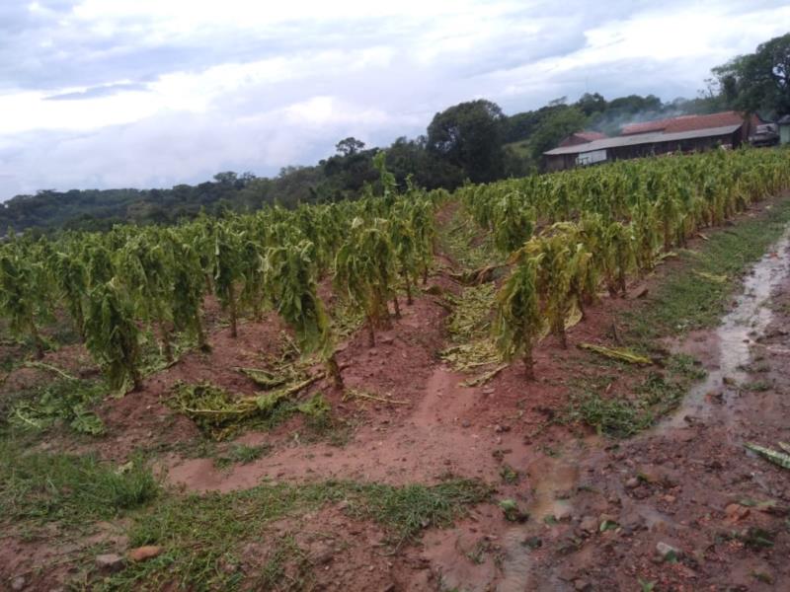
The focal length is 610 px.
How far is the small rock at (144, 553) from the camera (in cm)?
556.1
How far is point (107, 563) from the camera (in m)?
5.469
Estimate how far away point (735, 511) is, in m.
5.766
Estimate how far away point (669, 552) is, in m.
5.391
